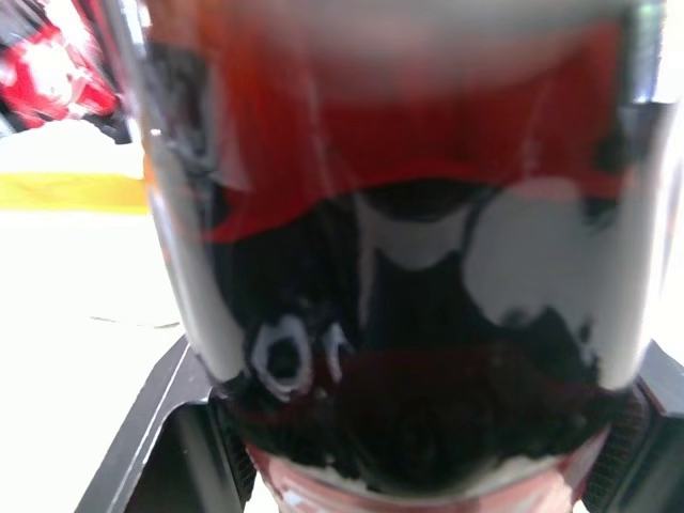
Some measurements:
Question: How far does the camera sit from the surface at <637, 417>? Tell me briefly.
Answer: About 60 millimetres.

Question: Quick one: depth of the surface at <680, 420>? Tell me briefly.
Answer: The surface at <680, 420> sits about 56 millimetres away.

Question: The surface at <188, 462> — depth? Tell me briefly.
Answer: Roughly 62 millimetres from the viewpoint.

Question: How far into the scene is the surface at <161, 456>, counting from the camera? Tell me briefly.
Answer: 57 millimetres from the camera.

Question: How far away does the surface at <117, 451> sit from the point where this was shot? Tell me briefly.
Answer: It's 56 millimetres away.

